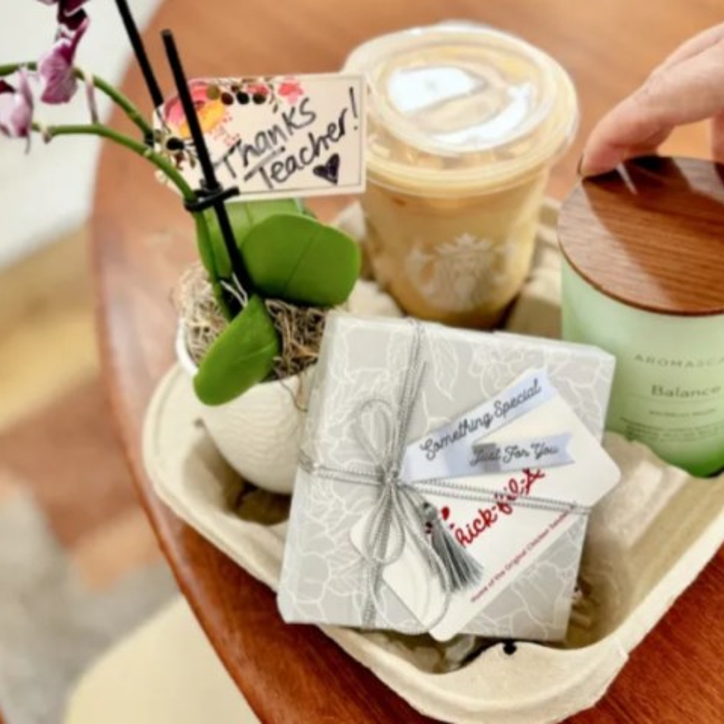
the clear plastic cup lid near x=463, y=108 width (real):
3.6 inches
the wrapped gift box near x=436, y=404 physical width:
4.7 inches
distance from the black plant stake near x=203, y=154 to the green candle jar near x=677, y=300:
7.5 inches
the iced latte drink near x=460, y=163 measured width:
3.1 inches
nearest to cam (the iced latte drink near x=460, y=163|the black plant stake near x=203, y=154):
the black plant stake
the iced latte drink near x=460, y=163 span:
5.2 inches
